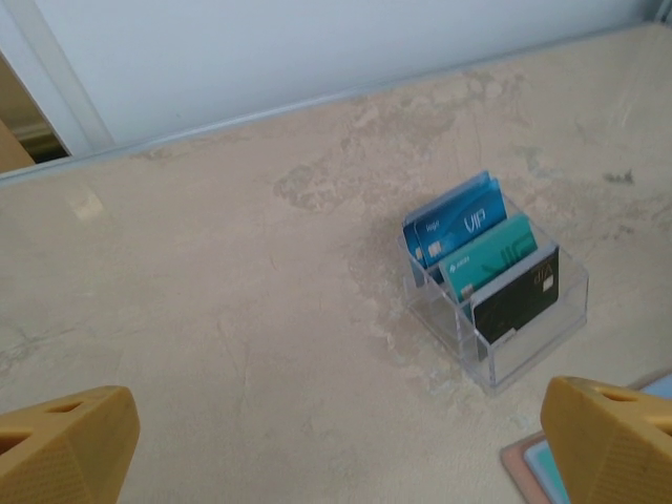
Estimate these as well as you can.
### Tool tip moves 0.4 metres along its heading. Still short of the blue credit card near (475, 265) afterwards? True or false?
False.

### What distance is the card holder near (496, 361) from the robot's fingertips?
0.236 metres away.

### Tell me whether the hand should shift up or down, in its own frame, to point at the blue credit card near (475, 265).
It's down in the gripper's frame.

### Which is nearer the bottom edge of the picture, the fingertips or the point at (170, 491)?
The point at (170, 491) is nearer the bottom of the picture than the fingertips.

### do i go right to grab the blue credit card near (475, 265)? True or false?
True.

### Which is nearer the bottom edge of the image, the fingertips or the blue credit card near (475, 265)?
The fingertips are nearer the bottom of the image than the blue credit card near (475, 265).

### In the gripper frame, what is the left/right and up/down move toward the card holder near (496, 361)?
Move 0.116 metres right and 0.130 metres down.

